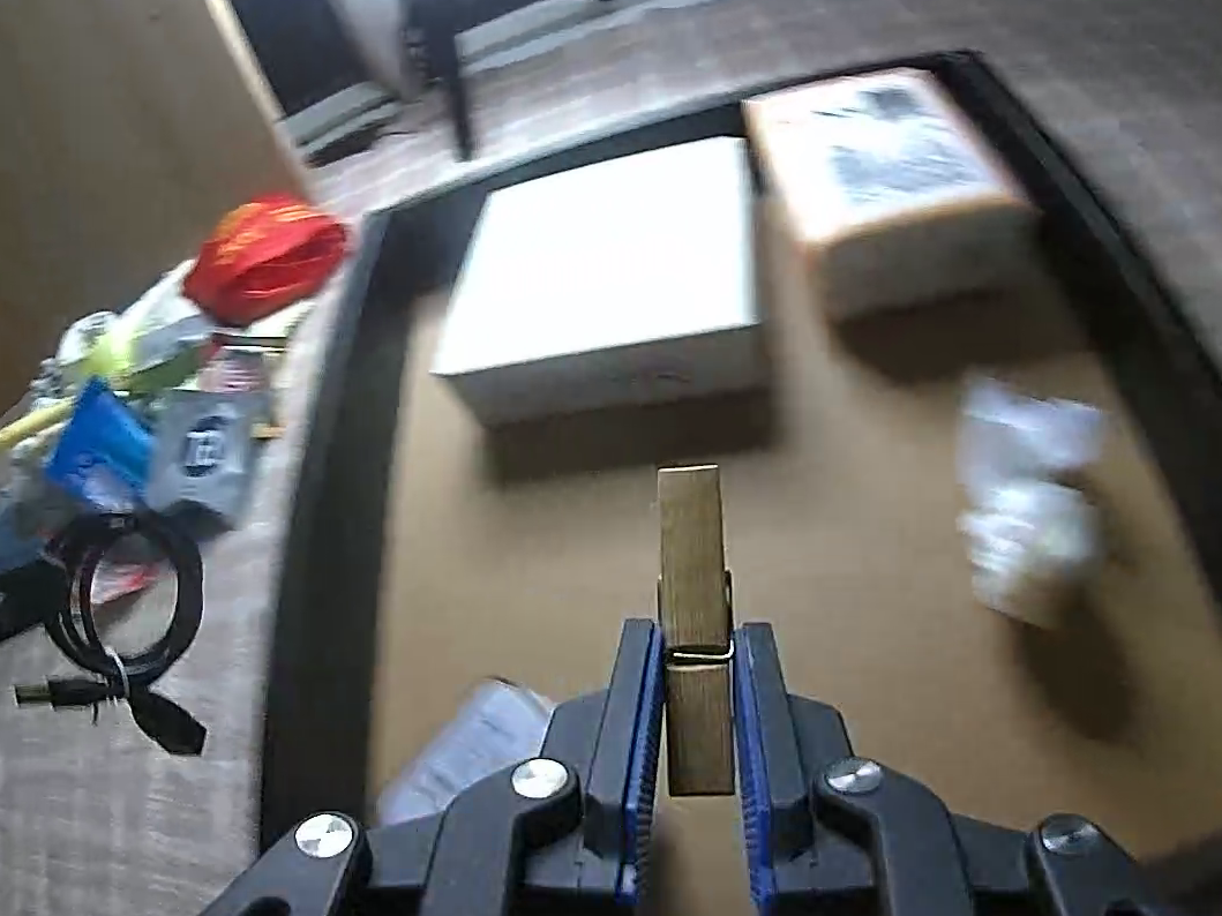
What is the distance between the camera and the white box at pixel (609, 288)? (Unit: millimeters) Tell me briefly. From the viewpoint of this photo, the white box at pixel (609, 288) is 261mm away.
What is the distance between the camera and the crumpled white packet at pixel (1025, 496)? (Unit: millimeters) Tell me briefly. From the viewpoint of this photo, the crumpled white packet at pixel (1025, 496) is 191mm away.
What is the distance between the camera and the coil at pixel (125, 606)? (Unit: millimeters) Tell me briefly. From the viewpoint of this photo, the coil at pixel (125, 606) is 301mm away.
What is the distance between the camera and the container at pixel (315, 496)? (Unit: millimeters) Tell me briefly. From the viewpoint of this photo, the container at pixel (315, 496) is 241mm away.
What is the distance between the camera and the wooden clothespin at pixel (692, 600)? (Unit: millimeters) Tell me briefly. From the viewpoint of this photo, the wooden clothespin at pixel (692, 600) is 122mm away.
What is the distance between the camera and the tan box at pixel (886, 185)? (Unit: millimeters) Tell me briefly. From the viewpoint of this photo, the tan box at pixel (886, 185) is 241mm away.
